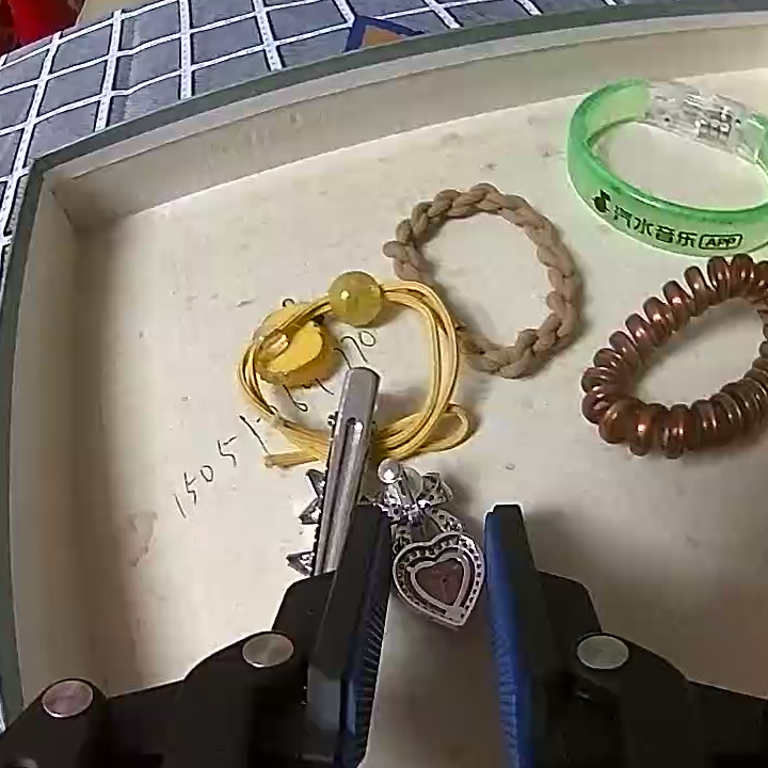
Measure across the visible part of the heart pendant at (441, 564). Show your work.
Physical size ~ 1.8 cm
Endpoints: (418, 611), (459, 529)
Apparent size = sqrt((459 - 418)**2 + (611 - 529)**2) = 92 px
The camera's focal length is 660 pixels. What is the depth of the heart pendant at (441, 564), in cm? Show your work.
Depth = focal length * physical size / apparent size = 660 * 1.8 / 92 = 12.9 cm
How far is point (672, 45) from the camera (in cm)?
21.5
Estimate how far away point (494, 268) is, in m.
0.174
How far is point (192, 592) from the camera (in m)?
0.128
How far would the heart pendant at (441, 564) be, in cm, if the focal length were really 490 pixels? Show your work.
Depth = focal length * physical size / apparent size = 490 * 1.8 / 92 = 9.6 cm
